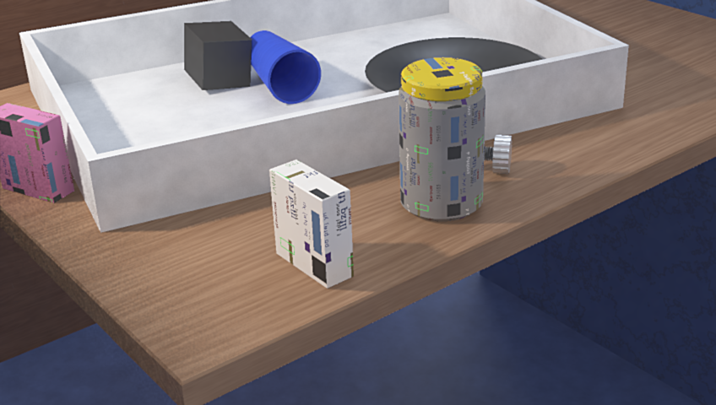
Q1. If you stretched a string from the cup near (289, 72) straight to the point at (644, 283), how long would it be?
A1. 2.5 ft.

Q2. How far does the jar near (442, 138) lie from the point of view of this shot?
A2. 3.1 ft.

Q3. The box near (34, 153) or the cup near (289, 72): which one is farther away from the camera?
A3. The cup.

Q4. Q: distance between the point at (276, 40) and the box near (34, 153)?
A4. 1.1 ft.

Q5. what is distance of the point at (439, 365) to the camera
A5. 6.0 ft.

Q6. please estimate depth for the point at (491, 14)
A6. 4.6 ft.

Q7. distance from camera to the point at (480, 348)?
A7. 6.1 ft.

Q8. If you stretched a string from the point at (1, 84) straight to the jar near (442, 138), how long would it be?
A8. 3.3 ft.

